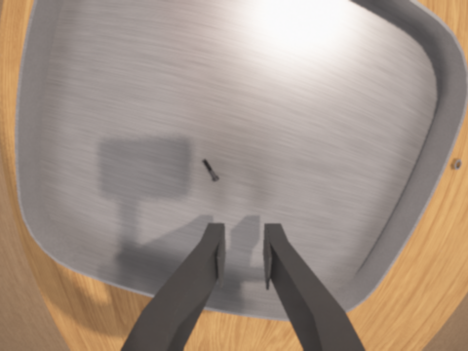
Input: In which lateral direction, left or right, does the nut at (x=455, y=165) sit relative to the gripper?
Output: right
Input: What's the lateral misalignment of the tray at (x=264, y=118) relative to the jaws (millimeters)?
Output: right: 12
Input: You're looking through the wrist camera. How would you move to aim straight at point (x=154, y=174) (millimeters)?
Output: left: 61 and up: 32
